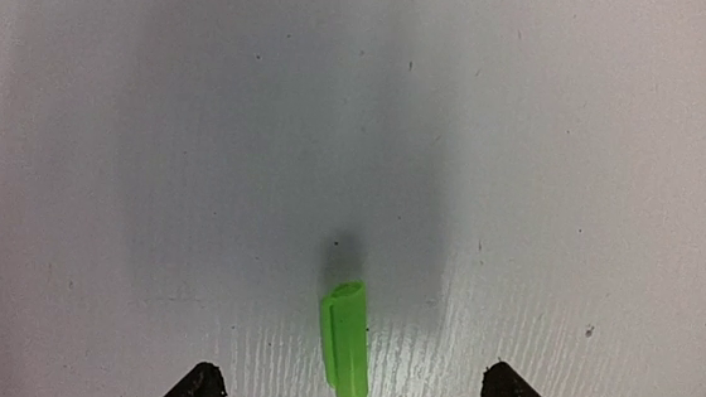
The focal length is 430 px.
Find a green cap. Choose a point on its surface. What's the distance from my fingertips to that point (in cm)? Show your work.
Where the fingertips would meet: pixel (358, 383), depth ≈ 9.4 cm
Green cap: pixel (344, 305), depth ≈ 13.1 cm
Forward = object depth − fingertip depth = 13.1 − 9.4 = 3.7 cm
Right of the fingertips ≈ -0.4 cm
Down from the fingertips ≈ -0.8 cm
Straight-line distance = √(forward² + right² + down²) = √(3.7² + (-0.4)² + (-0.8)²) = 3.8 cm
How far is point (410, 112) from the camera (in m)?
0.141
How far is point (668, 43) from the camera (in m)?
0.146
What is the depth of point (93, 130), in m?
0.136
